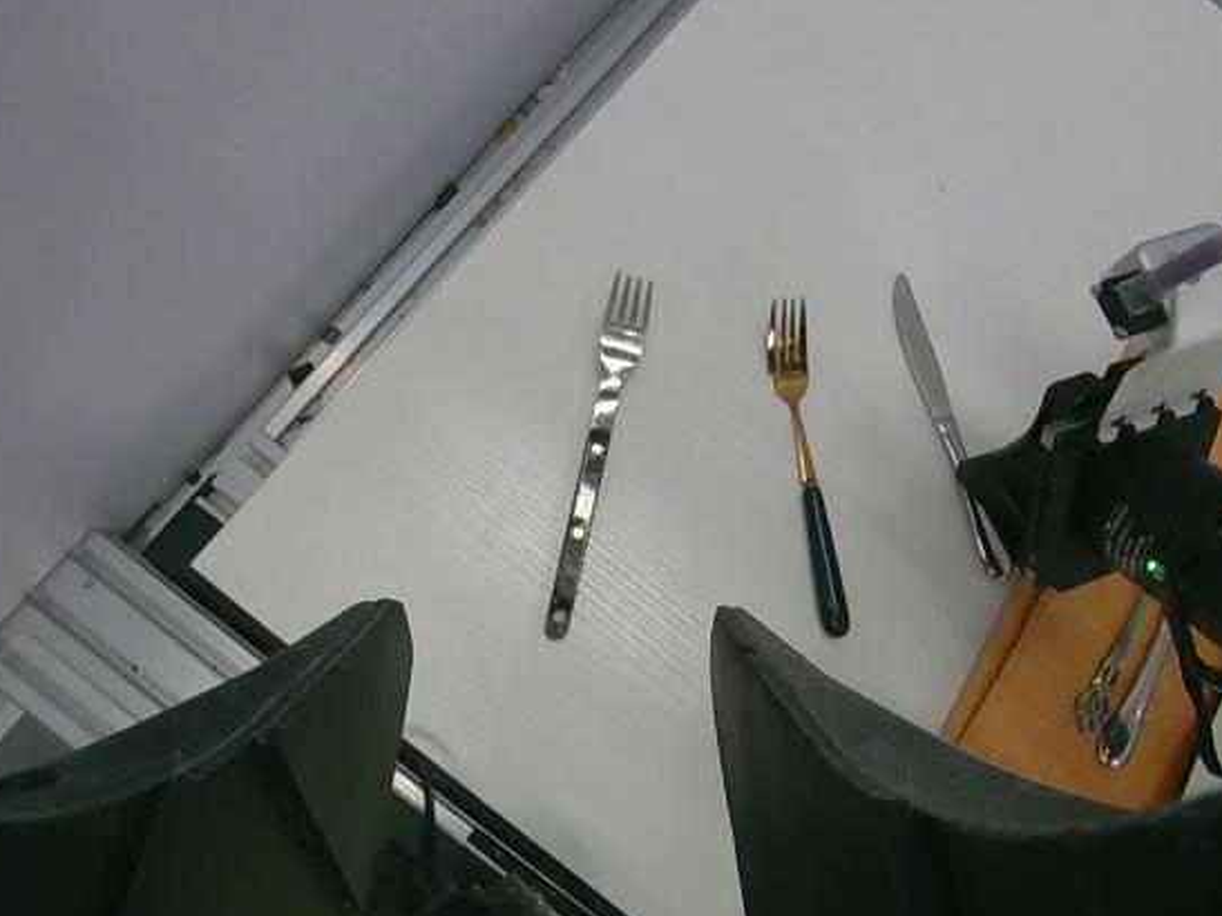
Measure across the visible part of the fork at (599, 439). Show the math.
Physical span ≈ 21.1 cm
Endpoints: (555, 638), (635, 279)
Span in the image = √((635 − 555)² + (638 − 279)²) = 368 px
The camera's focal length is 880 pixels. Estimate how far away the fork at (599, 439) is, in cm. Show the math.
Distance = focal length × physical span / span in the image = 880 × 21.1 / 368 = 50.5 cm
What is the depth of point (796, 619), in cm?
47.8
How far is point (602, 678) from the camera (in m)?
0.464
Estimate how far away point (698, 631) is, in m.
0.473
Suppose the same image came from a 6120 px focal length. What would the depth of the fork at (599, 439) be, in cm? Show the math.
Distance = focal length × physical span / span in the image = 6120 × 21.1 / 368 = 350.9 cm
